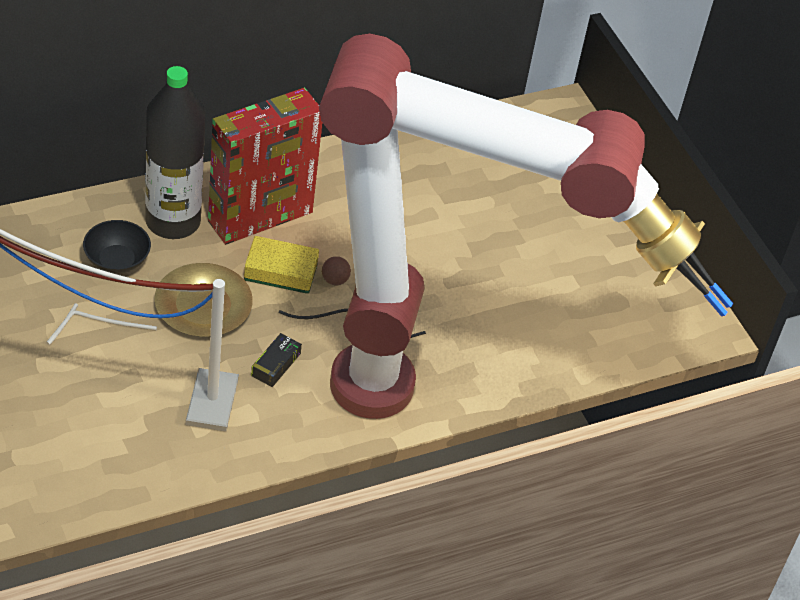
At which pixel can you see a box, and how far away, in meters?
(276, 360), 2.797 meters

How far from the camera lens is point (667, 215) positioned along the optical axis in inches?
96.91

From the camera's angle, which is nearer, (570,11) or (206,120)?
(206,120)

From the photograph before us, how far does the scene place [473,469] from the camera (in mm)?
2454

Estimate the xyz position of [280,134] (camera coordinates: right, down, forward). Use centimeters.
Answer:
(-18.1, -25.1, 285.4)

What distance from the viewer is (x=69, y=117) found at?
315.9 centimetres

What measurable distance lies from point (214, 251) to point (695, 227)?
833 millimetres

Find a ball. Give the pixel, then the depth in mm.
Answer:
(336, 270), 2908 mm

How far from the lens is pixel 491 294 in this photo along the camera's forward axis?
2965 millimetres

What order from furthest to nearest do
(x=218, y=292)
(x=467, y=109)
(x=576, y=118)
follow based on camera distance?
(x=576, y=118), (x=218, y=292), (x=467, y=109)

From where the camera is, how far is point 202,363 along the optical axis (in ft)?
9.219

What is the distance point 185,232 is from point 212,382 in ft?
1.123

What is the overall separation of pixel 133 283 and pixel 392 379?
0.421m

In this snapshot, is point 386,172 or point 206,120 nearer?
point 386,172

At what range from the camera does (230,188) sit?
2.879 meters

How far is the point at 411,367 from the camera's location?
110.38 inches

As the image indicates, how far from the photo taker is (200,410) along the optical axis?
2.733 meters

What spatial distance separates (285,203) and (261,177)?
0.093 m

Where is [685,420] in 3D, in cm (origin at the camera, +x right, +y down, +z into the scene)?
(39.1, 16.5, 257.8)
